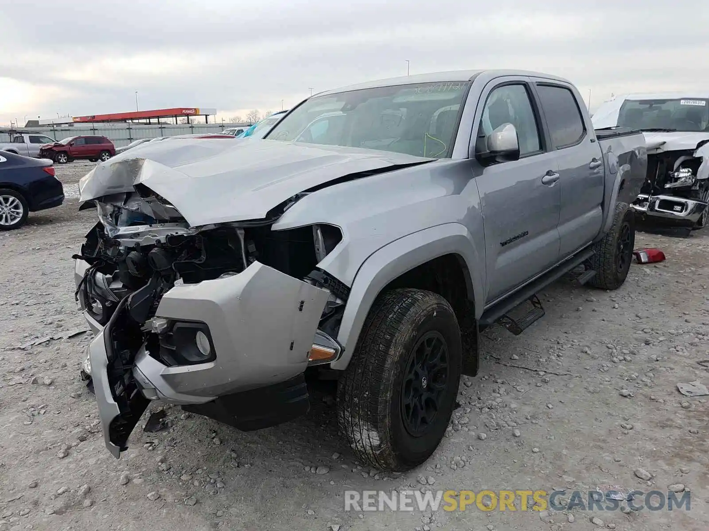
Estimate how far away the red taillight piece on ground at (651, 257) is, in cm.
621.5
